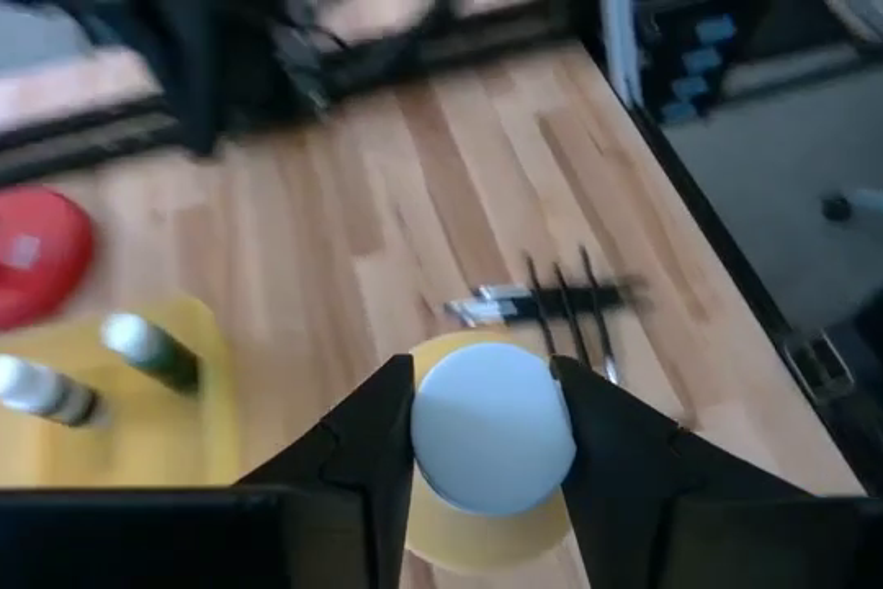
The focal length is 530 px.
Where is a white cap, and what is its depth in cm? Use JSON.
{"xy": [494, 449], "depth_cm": 8.2}
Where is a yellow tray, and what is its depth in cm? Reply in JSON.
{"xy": [164, 439], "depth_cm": 42.8}
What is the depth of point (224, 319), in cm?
47.5
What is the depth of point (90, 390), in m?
0.420
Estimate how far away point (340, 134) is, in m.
0.567
